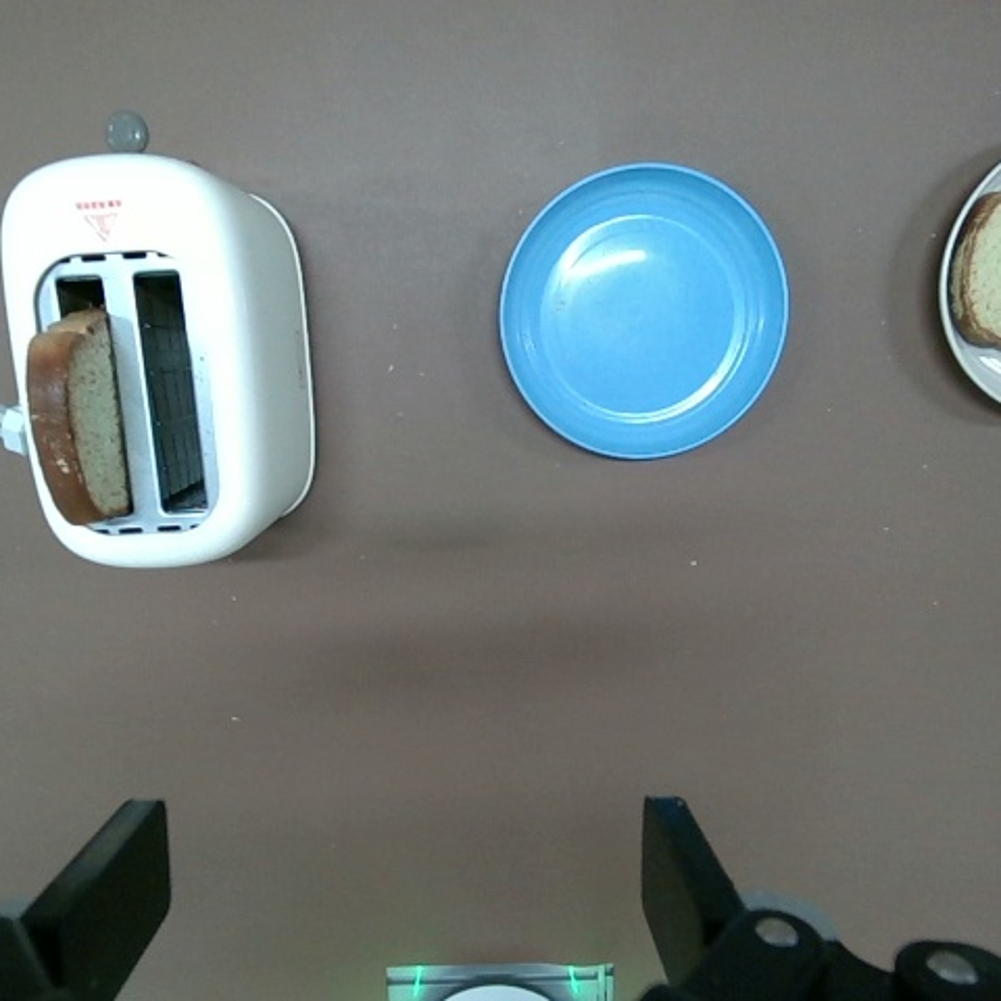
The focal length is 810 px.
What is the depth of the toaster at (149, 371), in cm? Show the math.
Physical size ≈ 21.6 cm
Endpoints: (149, 155), (149, 566)
Apparent size = 566 − 155 = 411 px
Distance from the camera = focal length × physical size / apparent size = 810 × 21.6 / 411 = 42.6 cm
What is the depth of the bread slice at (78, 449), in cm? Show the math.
Physical size ≈ 10.2 cm
Endpoints: (62, 319), (88, 522)
Apparent size = √((88 − 62)² + (522 − 319)²) = 205 px
Distance from the camera = focal length × physical size / apparent size = 810 × 10.2 / 205 = 40.3 cm
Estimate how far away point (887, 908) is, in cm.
67.2
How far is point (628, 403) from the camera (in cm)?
57.8
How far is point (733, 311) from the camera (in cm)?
56.3
